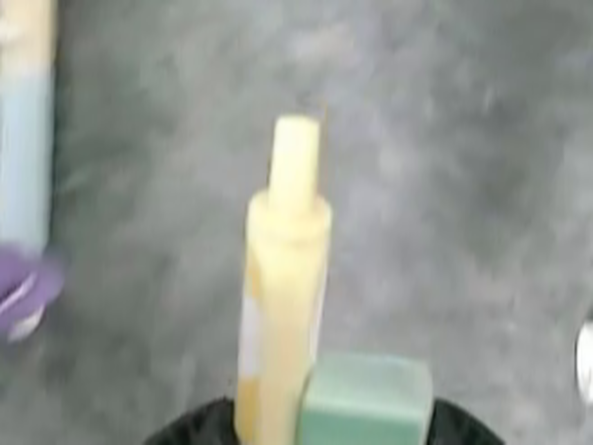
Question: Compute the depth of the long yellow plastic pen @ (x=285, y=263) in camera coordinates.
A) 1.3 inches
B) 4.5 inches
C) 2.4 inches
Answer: B) 4.5 inches

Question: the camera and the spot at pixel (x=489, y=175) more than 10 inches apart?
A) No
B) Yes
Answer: A) No

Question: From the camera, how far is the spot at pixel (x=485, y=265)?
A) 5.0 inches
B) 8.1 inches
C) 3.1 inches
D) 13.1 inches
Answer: B) 8.1 inches

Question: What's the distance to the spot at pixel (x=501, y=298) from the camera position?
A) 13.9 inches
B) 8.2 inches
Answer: B) 8.2 inches

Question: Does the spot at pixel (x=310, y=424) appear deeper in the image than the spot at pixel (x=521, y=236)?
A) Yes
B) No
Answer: B) No

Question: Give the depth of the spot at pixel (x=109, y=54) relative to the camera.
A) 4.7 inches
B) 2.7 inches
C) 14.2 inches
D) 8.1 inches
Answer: D) 8.1 inches

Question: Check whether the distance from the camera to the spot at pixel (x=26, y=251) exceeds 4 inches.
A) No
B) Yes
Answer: B) Yes

